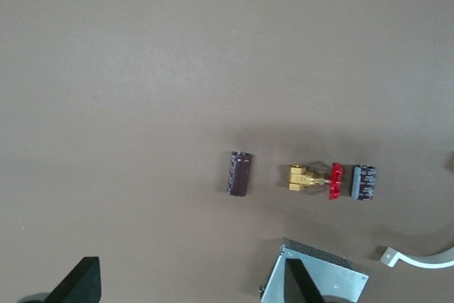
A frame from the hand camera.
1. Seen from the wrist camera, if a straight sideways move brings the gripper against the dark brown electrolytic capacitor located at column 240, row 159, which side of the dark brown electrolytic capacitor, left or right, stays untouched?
Right
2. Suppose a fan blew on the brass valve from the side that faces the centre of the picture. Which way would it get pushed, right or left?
Right
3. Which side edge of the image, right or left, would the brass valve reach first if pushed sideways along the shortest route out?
Right
